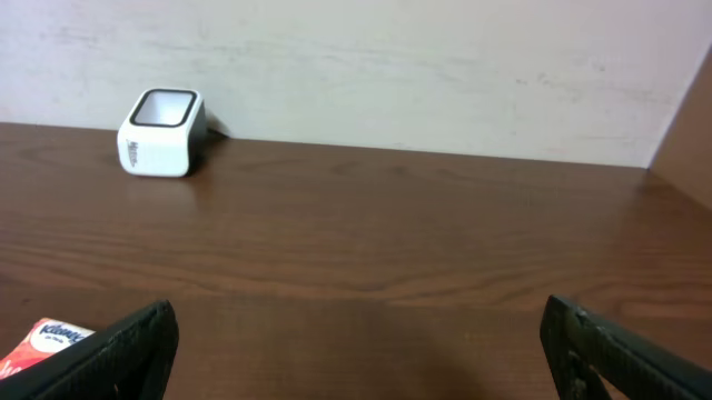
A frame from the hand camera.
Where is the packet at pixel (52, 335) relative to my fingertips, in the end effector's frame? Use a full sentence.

The hand-frame displacement from the fingertips to the packet at pixel (52, 335) is 7.7 in to the left, 4.2 in down and 4.0 in forward.

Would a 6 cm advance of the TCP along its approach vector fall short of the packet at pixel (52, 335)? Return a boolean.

true

